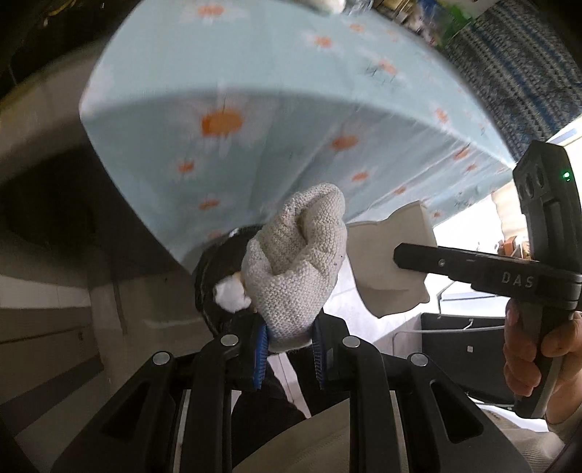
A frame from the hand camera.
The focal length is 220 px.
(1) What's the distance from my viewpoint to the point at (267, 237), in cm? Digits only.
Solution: 11.4
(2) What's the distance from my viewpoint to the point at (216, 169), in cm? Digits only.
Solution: 16.5
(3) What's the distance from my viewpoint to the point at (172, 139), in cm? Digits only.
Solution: 11.0
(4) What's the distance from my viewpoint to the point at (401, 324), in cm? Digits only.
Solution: 115.7
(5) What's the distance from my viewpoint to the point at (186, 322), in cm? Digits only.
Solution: 78.3
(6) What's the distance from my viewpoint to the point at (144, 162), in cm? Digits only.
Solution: 11.7
